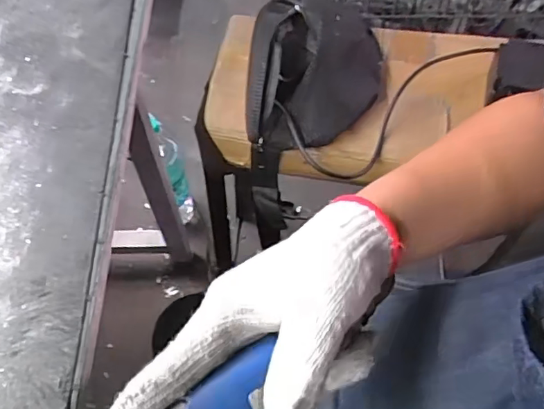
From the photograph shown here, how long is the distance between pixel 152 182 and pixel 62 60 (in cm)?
52.8

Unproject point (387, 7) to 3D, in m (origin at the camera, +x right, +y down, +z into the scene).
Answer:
(0.226, -0.386, 1.058)

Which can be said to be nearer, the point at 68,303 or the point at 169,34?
the point at 68,303

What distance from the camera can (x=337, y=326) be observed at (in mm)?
271

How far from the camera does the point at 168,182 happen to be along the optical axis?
41.95 inches

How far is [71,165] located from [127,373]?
2.501ft

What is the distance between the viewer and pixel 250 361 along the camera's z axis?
0.933 feet

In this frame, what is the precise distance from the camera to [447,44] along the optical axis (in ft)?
2.315

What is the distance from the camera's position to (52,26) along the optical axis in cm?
53.6

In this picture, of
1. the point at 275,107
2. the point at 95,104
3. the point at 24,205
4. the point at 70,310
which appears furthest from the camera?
the point at 275,107

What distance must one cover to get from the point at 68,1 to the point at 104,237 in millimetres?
286

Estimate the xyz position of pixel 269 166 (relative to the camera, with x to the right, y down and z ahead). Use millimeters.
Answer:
(-3, -44, 615)

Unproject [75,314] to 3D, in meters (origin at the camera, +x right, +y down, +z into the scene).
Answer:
(-0.144, 0.081, 0.379)

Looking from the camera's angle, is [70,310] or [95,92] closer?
[70,310]

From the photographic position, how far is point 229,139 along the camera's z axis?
609 millimetres

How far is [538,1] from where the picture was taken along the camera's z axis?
107.7 centimetres

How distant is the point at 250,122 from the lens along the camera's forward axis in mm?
595

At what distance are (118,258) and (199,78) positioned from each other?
67.1cm

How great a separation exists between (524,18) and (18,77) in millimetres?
993

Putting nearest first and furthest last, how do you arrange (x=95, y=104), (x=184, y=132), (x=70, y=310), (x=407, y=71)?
(x=70, y=310) < (x=95, y=104) < (x=407, y=71) < (x=184, y=132)

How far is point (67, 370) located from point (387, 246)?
23.2 cm

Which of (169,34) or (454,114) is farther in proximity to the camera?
(169,34)

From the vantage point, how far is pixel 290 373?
25.7 cm
